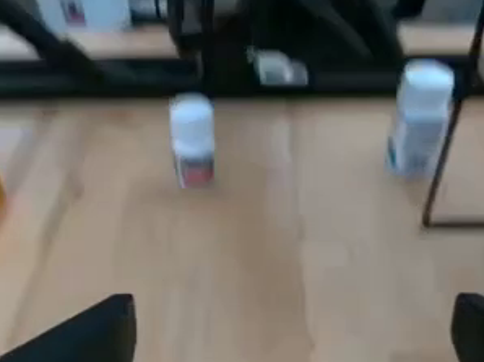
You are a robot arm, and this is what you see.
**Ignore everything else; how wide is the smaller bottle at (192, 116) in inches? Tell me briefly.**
Around 1.3 in, I'd say.

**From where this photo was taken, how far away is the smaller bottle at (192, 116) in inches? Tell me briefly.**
Roughly 15.8 in.

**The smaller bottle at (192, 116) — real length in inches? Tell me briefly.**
Roughly 3.0 in at its longest.

